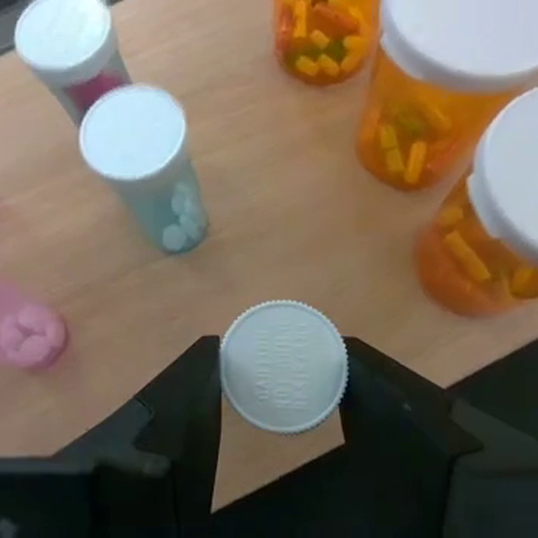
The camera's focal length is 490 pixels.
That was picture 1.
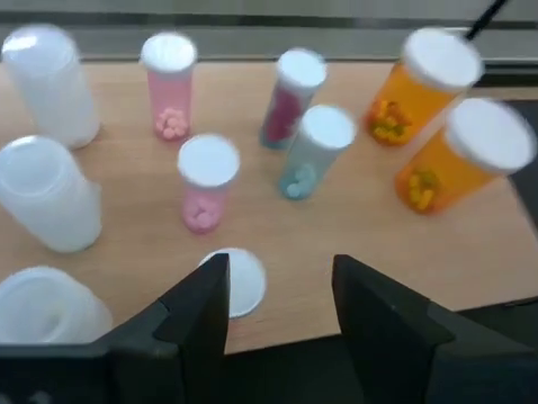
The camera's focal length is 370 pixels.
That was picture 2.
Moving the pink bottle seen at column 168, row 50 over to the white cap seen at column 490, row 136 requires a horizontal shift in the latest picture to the right.
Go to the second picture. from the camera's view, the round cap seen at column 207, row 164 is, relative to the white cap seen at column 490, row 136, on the left.
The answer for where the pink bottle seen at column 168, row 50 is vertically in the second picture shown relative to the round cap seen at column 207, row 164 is up.
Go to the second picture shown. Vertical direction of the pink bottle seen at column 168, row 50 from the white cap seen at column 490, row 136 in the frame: up
